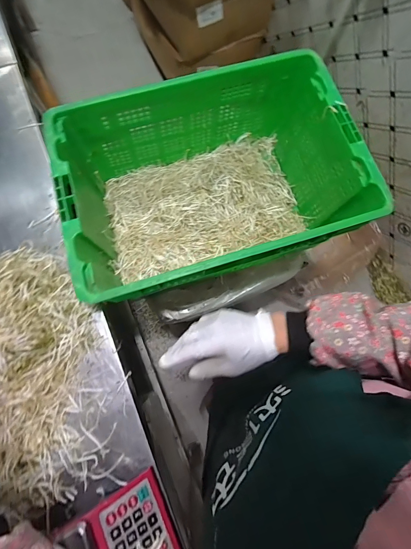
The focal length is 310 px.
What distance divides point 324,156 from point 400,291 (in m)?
1.013

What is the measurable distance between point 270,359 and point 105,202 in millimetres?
618

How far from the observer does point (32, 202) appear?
0.639 meters

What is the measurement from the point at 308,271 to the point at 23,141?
1.195 metres

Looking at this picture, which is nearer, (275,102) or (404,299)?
(275,102)

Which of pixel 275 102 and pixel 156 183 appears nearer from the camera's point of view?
pixel 275 102

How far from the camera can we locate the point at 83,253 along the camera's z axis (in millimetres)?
548

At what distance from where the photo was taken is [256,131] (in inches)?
32.45

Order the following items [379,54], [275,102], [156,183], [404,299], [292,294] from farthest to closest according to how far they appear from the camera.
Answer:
[404,299], [292,294], [379,54], [156,183], [275,102]

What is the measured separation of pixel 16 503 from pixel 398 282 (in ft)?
4.906

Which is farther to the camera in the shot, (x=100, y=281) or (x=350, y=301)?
(x=100, y=281)

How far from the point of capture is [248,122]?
783 millimetres

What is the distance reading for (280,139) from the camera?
2.745ft

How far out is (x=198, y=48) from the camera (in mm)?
1190

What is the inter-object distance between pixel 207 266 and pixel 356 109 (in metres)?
1.020

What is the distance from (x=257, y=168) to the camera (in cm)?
86.2

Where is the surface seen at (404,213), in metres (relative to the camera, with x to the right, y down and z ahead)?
(0.771, -0.246, 1.204)

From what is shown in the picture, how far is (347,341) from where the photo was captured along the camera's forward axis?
1.251ft

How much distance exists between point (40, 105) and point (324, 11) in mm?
1035

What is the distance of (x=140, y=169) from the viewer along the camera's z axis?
84.0cm

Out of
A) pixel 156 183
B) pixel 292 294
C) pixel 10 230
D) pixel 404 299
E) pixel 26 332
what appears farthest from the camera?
pixel 404 299

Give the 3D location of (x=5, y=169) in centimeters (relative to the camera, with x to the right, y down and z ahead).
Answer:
(-43.8, -23.4, 64.3)

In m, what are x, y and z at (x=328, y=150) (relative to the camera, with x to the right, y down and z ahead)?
(0.267, -0.272, 0.649)
